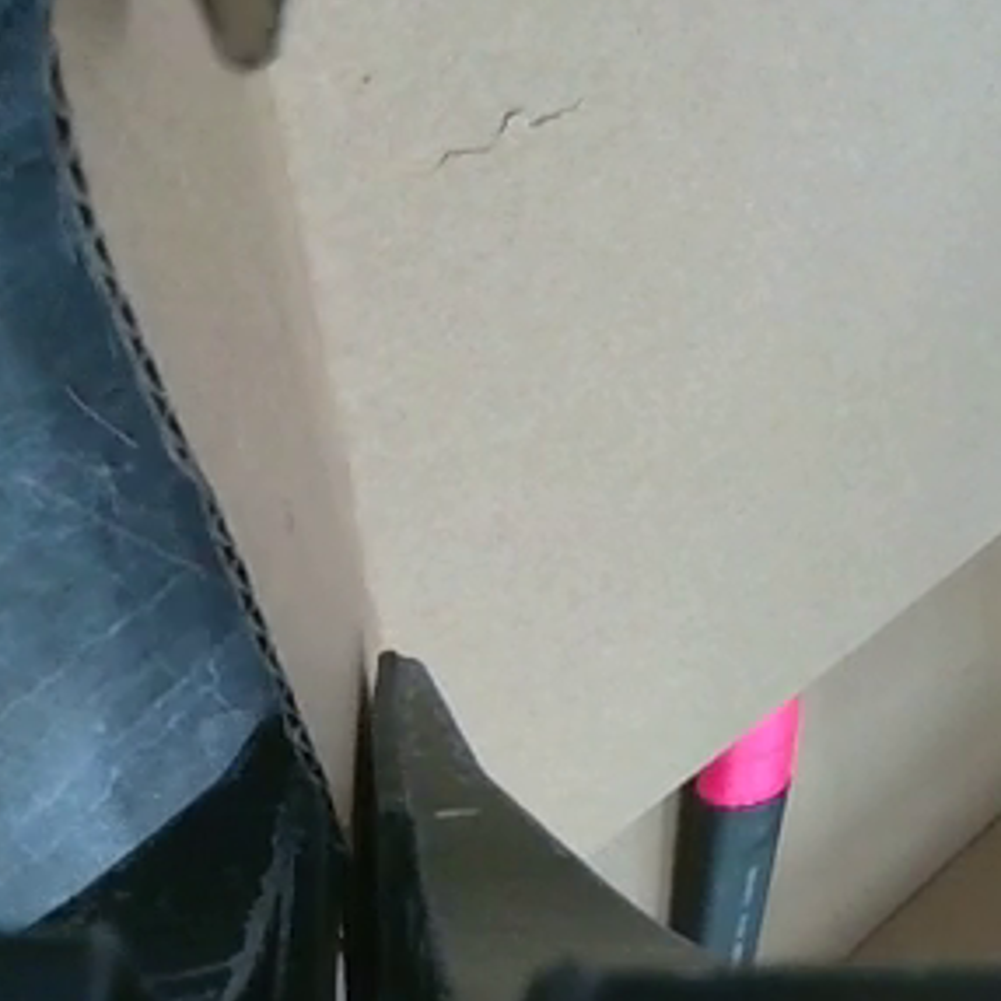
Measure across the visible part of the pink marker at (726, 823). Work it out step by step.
Real span ~ 2.5 cm
Opposite edges: (679, 814), (778, 834)
Span in the image = sqrt((778 - 679)**2 + (834 - 814)**2) = 101 px
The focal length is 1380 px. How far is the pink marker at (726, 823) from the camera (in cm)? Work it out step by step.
Distance from the camera = focal length * real span / span in the image = 1380 * 2.5 / 101 = 34.2 cm
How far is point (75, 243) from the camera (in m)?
0.200
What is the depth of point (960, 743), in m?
0.407
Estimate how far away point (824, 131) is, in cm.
18.7
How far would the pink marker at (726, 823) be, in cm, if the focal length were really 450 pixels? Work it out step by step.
Distance from the camera = focal length * real span / span in the image = 450 * 2.5 / 101 = 11.1 cm
